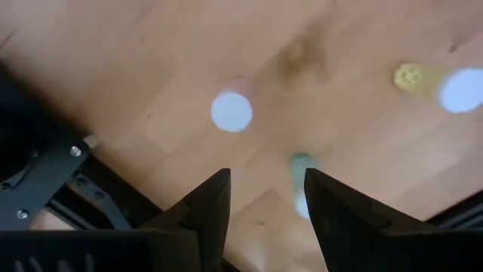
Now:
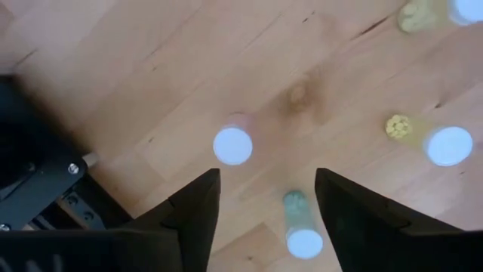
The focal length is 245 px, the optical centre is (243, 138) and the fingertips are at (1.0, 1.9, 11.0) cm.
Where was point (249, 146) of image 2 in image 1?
[249, 112]
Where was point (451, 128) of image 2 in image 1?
[467, 71]
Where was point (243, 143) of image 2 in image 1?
[242, 108]
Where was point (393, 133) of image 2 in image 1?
[402, 83]
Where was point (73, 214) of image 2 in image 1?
[83, 195]
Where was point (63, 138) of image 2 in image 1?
[60, 122]
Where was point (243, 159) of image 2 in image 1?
[244, 125]
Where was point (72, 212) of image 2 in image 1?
[82, 193]
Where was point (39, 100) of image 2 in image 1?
[30, 85]
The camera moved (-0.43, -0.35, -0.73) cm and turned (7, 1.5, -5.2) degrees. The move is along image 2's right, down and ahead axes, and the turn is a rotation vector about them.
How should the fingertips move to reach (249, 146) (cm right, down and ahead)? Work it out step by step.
In image 1: (249, 112)
Lens distortion: small
Without the rotation = (249, 112) rotated by (-7, -1.5, 5.2) degrees = (244, 142)
Shift in x = 244 - 249 = -5 px, too small to triangulate
Depth ≈ 16.4 cm
Right of the camera = (x - centre x) · depth / focal length = (249 - 243) · 16.4 / 245 = 0.4 cm
Down from the camera = (y - centre y) · depth / focal length = (146 - 138) · 16.4 / 245 = 0.5 cm
Offset = (right, down, depth) - fingertips = (0.4, 0.5, 16.4) - (1.0, 1.9, 11.0) = (-0.6, -1.4, 5.4) cm
Between the fingers? no
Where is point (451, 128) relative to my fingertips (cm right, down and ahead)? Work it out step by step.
In image 1: (467, 71)
Lens distortion: small
Without the rotation = (467, 71) rotated by (-7, -1.5, 5.2) degrees = (455, 123)
Shift in y = 123 - 128 = -5 px, too small to triangulate
Depth ≈ 15.3 cm
Right of the camera ≈ 13.2 cm
Down from the camera ≈ -0.7 cm
Offset = (right, down, depth) - fingertips = (13.2, -0.7, 15.3) - (1.0, 1.9, 11.0) = (12.2, -2.6, 4.3) cm
Between the fingers? no
